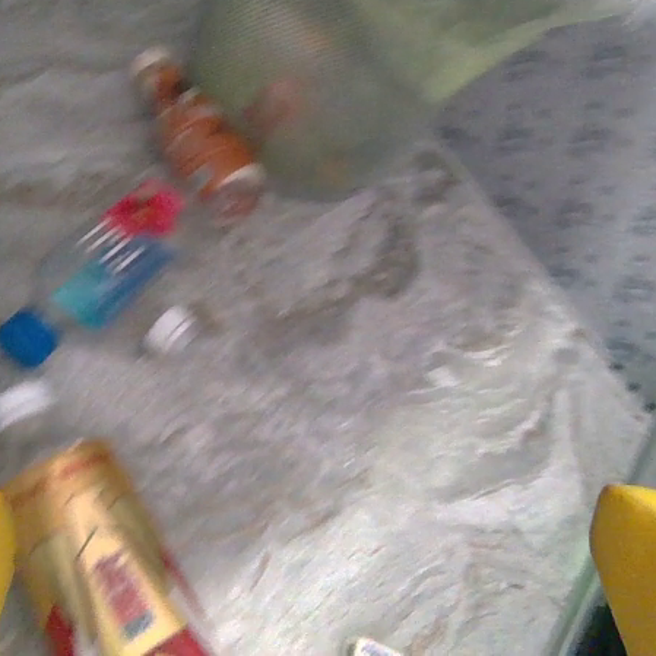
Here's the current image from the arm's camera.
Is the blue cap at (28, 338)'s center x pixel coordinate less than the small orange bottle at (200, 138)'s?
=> yes
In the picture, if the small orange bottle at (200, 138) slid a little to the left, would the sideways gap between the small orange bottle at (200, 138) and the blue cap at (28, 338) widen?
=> no
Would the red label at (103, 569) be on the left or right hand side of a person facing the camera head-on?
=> right
